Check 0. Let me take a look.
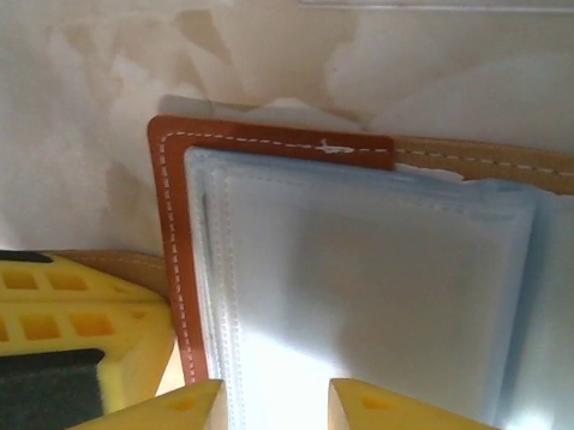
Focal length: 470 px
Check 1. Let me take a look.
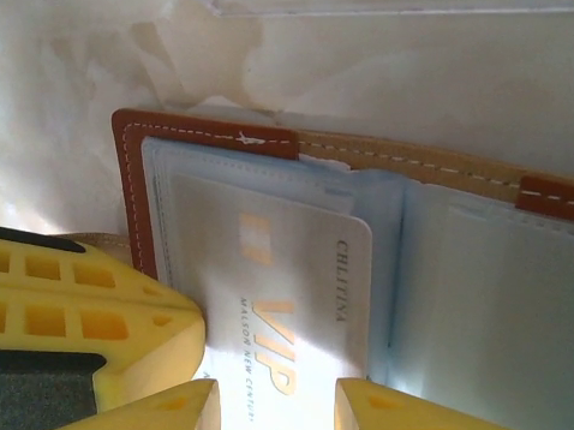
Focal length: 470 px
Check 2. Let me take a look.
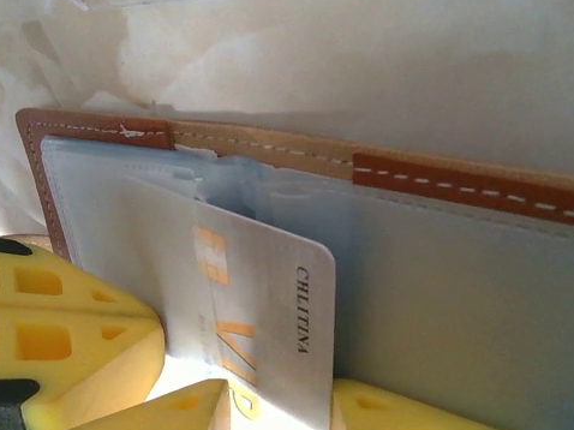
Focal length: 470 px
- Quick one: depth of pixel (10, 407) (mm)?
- 72 mm
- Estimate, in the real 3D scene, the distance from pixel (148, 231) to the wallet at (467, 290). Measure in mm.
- 65 mm
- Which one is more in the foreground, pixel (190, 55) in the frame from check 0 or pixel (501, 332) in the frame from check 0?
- pixel (501, 332) in the frame from check 0
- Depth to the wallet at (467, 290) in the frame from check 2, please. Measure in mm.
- 72 mm
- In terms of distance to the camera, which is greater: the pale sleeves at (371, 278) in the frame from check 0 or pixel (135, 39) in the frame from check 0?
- pixel (135, 39) in the frame from check 0
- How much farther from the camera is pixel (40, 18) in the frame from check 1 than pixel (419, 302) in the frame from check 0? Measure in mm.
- 52 mm
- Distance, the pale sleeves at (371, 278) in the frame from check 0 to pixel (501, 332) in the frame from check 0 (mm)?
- 23 mm
